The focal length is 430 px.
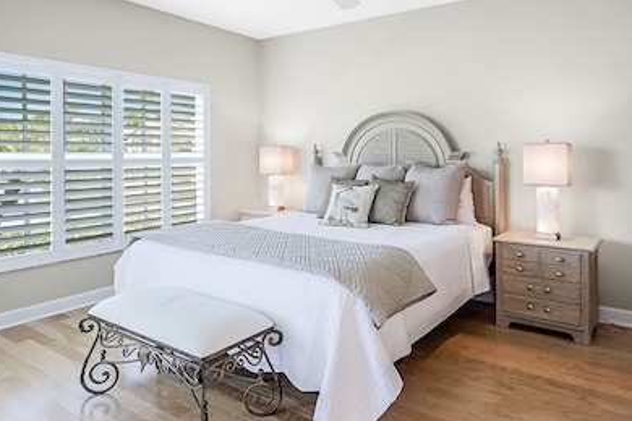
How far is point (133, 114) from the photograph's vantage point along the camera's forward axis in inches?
173

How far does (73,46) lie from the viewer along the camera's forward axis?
3927mm

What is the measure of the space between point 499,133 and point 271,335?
2.52 meters

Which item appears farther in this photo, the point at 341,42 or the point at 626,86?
the point at 341,42

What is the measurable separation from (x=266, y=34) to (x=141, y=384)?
3872 millimetres

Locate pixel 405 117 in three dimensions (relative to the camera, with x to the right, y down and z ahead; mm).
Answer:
(880, -906, 4036)

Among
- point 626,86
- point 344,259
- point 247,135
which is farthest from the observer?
point 247,135

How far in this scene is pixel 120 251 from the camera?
174 inches

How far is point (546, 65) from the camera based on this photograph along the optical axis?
3201mm

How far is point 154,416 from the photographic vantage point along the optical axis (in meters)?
2.45

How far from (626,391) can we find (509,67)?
2.48 metres

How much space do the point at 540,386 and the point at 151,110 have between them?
4.08 meters

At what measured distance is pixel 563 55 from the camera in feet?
10.2

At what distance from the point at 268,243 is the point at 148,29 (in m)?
2.90

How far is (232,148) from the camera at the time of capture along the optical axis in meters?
5.28

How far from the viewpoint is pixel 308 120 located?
500cm

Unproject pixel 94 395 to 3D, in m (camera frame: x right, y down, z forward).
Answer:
(-1.16, 0.98, 2.69)

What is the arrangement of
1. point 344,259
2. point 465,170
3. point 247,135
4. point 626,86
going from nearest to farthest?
1. point 344,259
2. point 626,86
3. point 465,170
4. point 247,135

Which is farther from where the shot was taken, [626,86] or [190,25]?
[190,25]

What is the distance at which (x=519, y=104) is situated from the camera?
339cm

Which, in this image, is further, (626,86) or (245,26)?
(245,26)

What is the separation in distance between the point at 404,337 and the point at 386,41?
2974 mm

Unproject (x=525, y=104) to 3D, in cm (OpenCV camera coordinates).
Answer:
(176, -89, 335)
